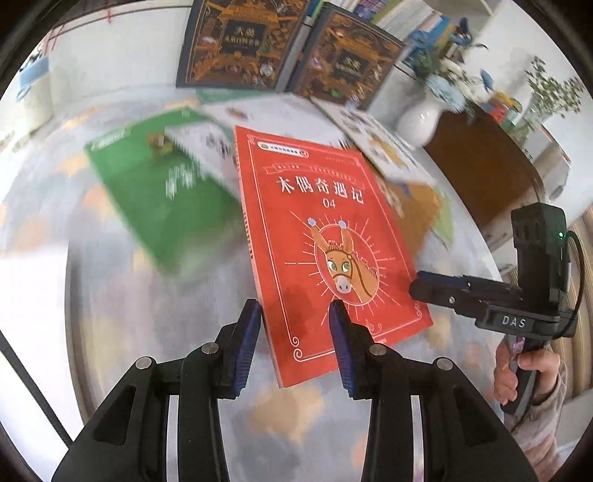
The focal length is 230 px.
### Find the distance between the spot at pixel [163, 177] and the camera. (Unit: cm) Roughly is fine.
18 centimetres.

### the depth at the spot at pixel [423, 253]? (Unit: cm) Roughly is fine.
27 centimetres.

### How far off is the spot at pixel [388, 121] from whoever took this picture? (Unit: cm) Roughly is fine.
55 centimetres.

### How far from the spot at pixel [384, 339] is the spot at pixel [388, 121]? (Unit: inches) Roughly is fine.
25 inches.

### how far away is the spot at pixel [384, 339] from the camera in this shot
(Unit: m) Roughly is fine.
0.15 metres.

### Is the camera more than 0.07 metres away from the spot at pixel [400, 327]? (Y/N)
Y.

